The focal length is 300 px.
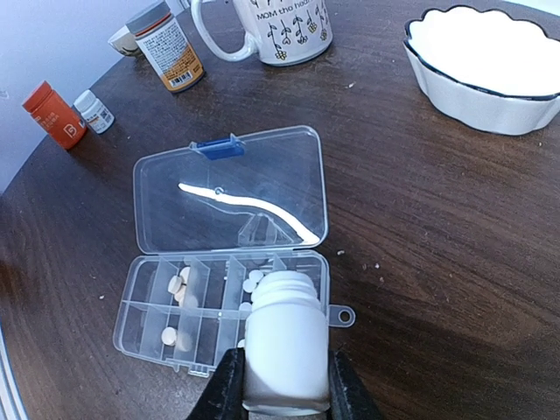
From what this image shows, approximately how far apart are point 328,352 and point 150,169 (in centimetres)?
15.9

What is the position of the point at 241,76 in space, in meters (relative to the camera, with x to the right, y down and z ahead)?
(-0.046, -0.142, 0.298)

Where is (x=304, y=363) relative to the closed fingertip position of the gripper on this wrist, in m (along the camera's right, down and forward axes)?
(0.004, -0.010, -0.016)

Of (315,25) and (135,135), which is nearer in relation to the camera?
(315,25)

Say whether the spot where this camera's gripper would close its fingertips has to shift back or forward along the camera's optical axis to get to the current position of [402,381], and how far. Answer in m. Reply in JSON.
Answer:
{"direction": "forward", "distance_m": 0.021}

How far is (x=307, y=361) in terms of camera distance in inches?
3.02

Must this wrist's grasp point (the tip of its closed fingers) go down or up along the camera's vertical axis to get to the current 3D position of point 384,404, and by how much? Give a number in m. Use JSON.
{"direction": "down", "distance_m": 0.036}

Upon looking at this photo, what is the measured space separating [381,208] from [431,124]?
7.9 cm

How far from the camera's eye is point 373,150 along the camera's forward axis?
0.190 meters

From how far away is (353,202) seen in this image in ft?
0.569

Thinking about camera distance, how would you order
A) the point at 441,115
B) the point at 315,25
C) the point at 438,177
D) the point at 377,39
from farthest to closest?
1. the point at 377,39
2. the point at 315,25
3. the point at 441,115
4. the point at 438,177

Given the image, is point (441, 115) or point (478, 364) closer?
point (478, 364)

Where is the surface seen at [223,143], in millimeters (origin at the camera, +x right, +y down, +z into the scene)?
(-36, -38, 169)

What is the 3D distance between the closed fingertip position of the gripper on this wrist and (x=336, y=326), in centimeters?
5.2

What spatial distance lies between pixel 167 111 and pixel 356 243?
0.263m

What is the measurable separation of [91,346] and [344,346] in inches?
7.12

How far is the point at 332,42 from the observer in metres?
0.287

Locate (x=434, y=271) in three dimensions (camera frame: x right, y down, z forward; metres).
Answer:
(0.077, 0.033, 0.136)

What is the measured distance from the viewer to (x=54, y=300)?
21.0 centimetres

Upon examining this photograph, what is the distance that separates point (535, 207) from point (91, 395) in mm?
314

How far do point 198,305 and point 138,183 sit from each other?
92 mm

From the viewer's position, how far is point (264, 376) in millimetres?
74

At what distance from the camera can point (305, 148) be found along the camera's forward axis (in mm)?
156

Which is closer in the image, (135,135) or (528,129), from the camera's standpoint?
(528,129)

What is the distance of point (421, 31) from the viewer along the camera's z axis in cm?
19.3

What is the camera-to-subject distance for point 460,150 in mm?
168

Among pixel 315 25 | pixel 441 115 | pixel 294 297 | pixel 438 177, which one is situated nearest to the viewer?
pixel 294 297
